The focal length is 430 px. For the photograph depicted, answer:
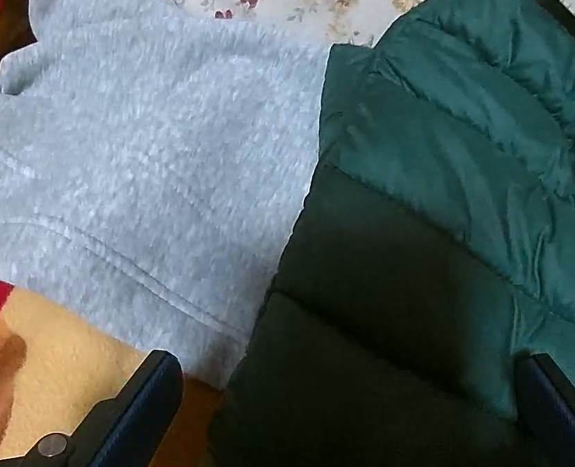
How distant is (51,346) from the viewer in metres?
0.15

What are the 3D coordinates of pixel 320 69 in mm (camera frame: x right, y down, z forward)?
(17, -95, 236)

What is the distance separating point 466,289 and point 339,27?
211 millimetres

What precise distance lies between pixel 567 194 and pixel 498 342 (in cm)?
6.7

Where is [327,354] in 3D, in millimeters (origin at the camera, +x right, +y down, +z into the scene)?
(10, 33, 113)

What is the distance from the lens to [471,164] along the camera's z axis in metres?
0.13

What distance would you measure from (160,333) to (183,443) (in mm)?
43

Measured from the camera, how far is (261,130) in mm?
222

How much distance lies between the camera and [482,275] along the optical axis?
0.12 m

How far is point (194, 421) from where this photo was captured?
0.15 metres

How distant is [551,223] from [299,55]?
0.17 meters

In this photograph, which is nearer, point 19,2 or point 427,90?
point 427,90

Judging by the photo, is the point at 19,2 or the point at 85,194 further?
the point at 19,2

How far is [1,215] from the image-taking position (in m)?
0.16

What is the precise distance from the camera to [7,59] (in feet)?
0.72

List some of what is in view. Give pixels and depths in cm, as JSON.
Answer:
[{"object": "dark green quilted puffer jacket", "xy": [564, 222], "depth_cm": 12.6}, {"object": "grey fleece garment", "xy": [119, 167], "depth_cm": 16.8}]

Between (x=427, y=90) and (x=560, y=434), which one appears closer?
(x=560, y=434)

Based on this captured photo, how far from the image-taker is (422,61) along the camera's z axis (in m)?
0.15
